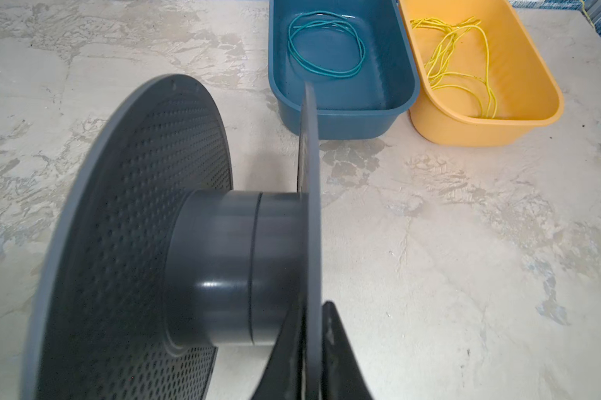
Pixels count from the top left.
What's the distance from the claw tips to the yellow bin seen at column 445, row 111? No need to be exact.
Roughly 25 centimetres

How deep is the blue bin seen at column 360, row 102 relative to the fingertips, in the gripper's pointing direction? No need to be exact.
Roughly 29 centimetres

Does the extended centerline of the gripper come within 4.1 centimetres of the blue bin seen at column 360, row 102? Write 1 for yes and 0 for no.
0

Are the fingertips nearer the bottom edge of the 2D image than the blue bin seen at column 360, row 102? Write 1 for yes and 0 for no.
1

